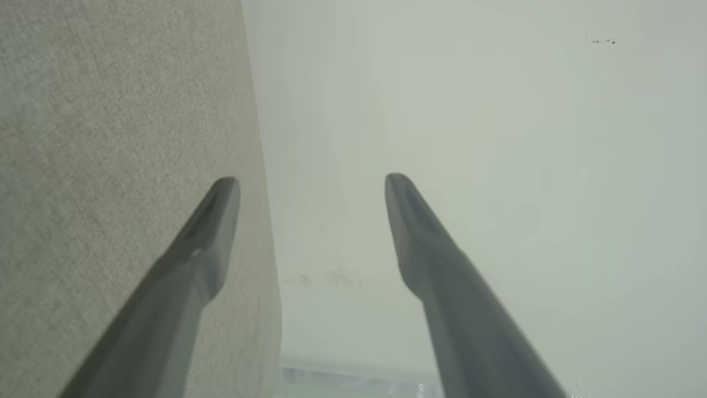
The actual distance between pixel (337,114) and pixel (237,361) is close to 434 millimeters.
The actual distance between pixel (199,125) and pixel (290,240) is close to 661 millimeters.
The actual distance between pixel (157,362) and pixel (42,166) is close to 106 millimeters.
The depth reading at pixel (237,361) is 360 millimeters.
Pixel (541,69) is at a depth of 585 millimeters.
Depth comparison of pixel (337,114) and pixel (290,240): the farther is pixel (290,240).
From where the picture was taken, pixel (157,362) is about 60 millimeters away.
